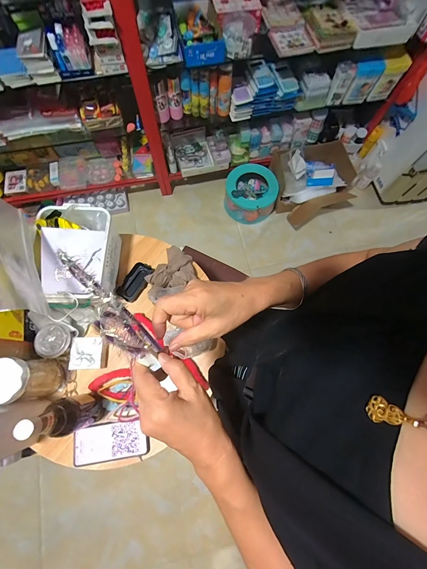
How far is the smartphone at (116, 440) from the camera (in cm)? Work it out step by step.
Opposite edges: (73, 452), (149, 440)
Real size across the line of sight ~ 17.3 cm
Size in the image = sqrt((149 - 73)**2 + (452 - 440)**2) = 77 px
Focal length ~ 260 px
Distance = focal length * real size / size in the image = 260 * 17.3 / 77 = 58.4 cm
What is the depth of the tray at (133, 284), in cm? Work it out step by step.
Opposite edges: (147, 264), (123, 299)
Real size across the line of sight ~ 11.4 cm
Size in the image = sqrt((147 - 123)**2 + (299 - 264)**2) = 42 px
Distance = focal length * real size / size in the image = 260 * 11.4 / 42 = 70.6 cm
